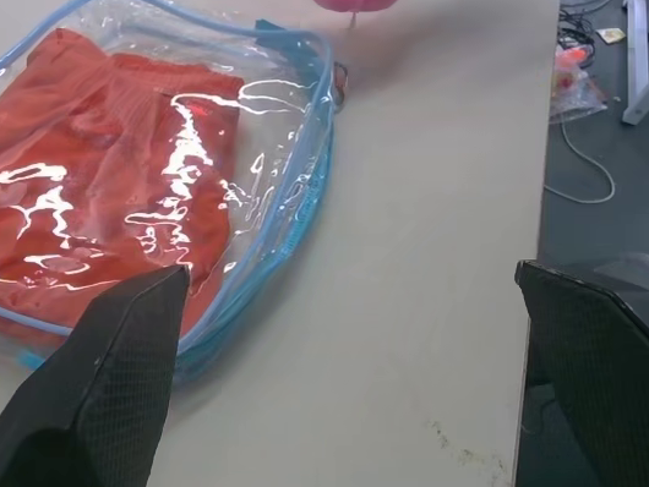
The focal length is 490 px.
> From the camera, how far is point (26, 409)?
2 inches
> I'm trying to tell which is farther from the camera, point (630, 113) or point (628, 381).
Point (630, 113)
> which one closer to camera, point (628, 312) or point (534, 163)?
Point (628, 312)
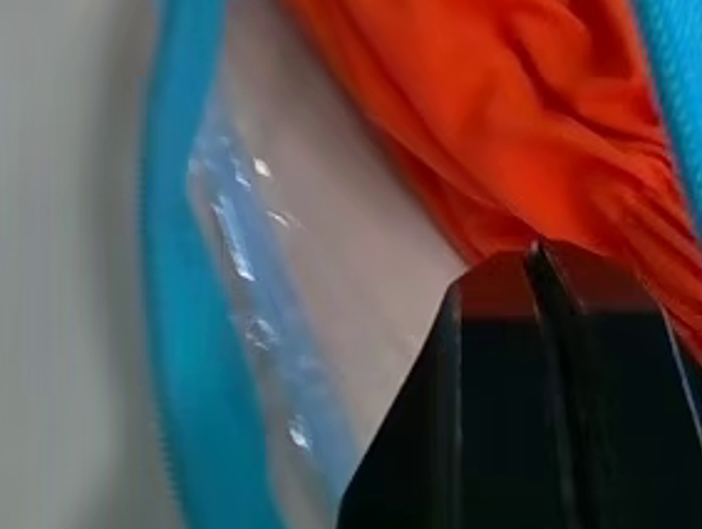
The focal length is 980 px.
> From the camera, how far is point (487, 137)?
6 inches
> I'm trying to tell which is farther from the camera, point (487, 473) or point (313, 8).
Point (313, 8)
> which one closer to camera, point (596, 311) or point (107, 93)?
Point (596, 311)
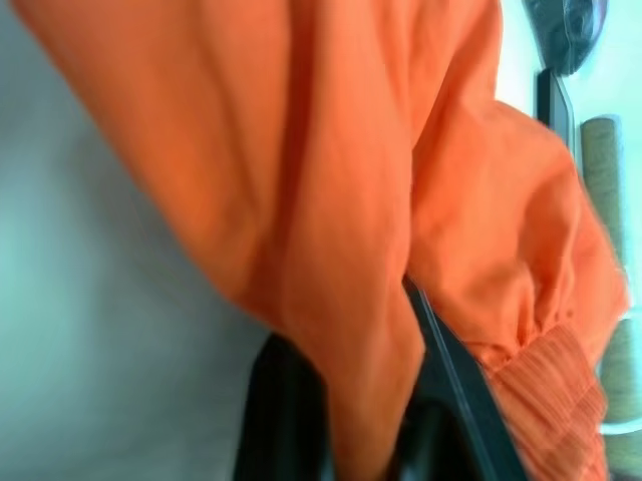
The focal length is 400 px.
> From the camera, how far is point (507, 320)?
4 inches
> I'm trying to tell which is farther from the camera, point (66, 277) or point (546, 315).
Point (546, 315)
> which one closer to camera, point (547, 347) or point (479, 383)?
Point (479, 383)
